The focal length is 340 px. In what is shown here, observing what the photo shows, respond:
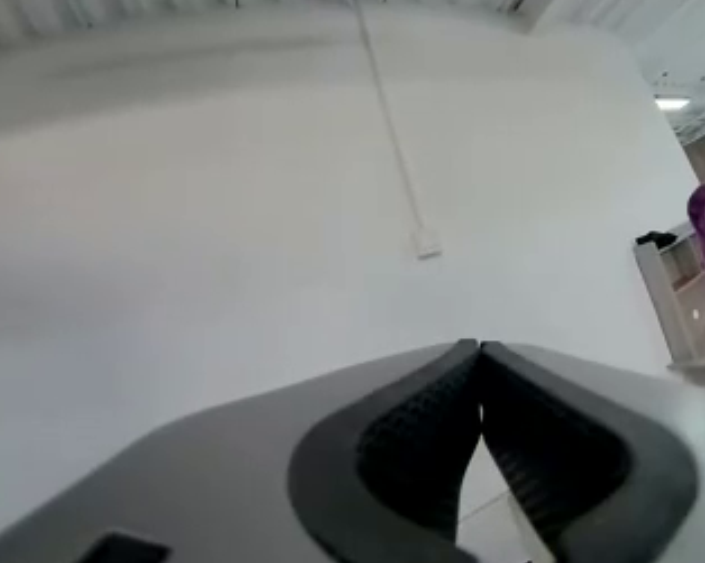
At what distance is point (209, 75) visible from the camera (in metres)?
1.336

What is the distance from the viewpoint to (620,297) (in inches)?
46.66

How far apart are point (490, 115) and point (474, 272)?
2.471 ft

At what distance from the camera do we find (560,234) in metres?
1.227

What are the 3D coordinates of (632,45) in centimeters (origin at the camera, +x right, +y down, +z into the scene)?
(206.5, -173.8, 156.3)

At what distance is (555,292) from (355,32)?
1.522 meters

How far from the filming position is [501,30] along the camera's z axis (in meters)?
1.436

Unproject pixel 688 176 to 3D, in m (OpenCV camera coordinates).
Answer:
(1.980, -0.517, 1.321)

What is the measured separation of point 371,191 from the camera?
1.249m

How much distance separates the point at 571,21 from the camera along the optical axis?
1420 mm

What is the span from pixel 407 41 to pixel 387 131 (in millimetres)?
577

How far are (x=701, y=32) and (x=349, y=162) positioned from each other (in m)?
3.123

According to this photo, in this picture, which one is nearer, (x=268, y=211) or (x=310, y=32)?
(x=268, y=211)

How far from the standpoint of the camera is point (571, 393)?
72 mm

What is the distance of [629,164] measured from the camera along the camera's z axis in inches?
51.44

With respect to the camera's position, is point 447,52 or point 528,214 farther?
point 447,52

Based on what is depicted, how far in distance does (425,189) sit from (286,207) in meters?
0.517

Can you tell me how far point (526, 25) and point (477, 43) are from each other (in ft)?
1.481

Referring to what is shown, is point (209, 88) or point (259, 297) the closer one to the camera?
point (259, 297)

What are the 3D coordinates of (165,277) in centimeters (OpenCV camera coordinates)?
(-63.7, 0.9, 119.5)

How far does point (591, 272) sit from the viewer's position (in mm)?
1202
